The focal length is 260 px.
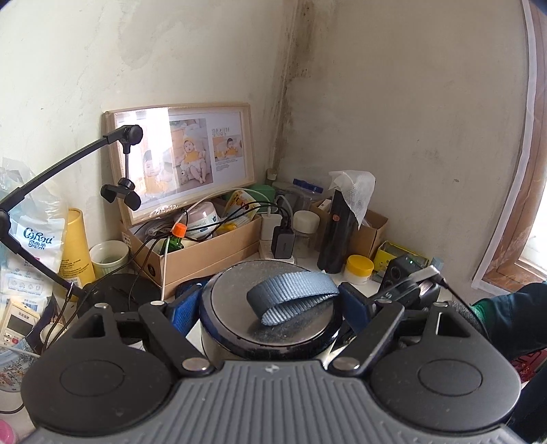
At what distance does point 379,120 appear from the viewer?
23.59 inches

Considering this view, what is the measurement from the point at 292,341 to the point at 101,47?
53.0 cm

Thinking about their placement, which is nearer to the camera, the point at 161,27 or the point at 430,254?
the point at 161,27

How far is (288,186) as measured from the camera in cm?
75.2

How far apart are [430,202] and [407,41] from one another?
0.45 m

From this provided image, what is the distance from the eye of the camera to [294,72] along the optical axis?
27.56 inches

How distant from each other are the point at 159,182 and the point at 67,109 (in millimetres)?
251

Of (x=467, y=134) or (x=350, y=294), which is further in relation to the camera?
(x=467, y=134)

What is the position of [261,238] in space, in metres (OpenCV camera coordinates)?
(-0.023, 0.026, 0.613)

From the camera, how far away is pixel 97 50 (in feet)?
0.97

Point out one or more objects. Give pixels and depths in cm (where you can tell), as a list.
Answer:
- small green cup (109, 256): 46.4 cm
- black jointed stand (54, 170): 21.0 cm
- cardboard box (202, 252): 46.6 cm
- cluttered white table (307, 263)
- black bottle (337, 239): 55.9 cm
- blue-grey strap (291, 297): 10.4 cm

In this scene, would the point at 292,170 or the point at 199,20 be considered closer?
the point at 199,20

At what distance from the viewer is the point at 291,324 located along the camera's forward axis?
103 millimetres

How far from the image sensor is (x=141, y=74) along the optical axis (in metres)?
0.39

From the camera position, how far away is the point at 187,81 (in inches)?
19.04

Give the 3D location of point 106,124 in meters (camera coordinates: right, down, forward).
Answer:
(-0.304, -0.191, 0.374)

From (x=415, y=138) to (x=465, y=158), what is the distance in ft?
0.48

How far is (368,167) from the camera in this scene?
2.159ft
